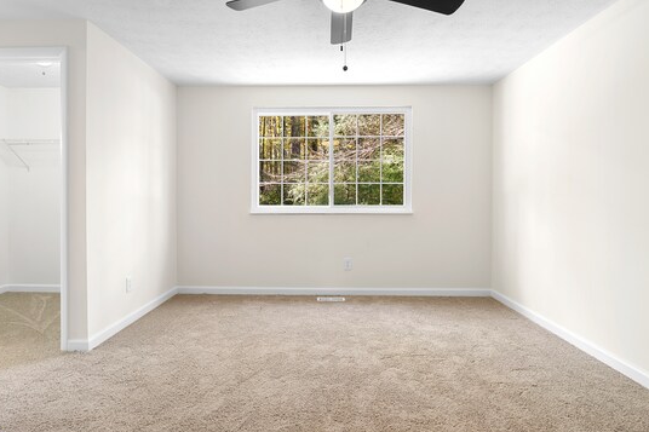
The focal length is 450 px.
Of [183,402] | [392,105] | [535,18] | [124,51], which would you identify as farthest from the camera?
[392,105]

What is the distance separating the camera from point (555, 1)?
9.61 ft

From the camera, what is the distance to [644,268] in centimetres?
275

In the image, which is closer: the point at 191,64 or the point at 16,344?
the point at 16,344

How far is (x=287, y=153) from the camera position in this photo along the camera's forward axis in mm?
5289

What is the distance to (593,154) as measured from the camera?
325 centimetres

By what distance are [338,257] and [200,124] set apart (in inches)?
86.9

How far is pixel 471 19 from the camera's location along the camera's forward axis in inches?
127

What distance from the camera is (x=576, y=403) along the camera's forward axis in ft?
8.17

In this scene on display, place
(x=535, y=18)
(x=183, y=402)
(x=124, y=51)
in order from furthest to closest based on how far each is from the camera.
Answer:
(x=124, y=51) > (x=535, y=18) > (x=183, y=402)

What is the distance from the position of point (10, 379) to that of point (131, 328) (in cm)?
111

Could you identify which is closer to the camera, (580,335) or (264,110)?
(580,335)

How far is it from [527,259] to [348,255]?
1855 mm

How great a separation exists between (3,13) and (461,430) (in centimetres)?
393

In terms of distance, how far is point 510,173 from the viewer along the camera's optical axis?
4.68 m

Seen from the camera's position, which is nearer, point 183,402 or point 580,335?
point 183,402

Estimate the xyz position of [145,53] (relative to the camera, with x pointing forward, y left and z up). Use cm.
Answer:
(396, 160, 145)

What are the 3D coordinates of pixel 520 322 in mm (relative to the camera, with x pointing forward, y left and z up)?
(4103, -1742, -947)

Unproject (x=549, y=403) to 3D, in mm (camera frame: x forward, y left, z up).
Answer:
(2478, -1200, -1002)

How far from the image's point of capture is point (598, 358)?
3.18 m

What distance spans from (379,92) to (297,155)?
1191mm

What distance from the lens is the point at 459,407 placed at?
2.41m

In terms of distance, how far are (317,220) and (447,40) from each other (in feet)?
7.86
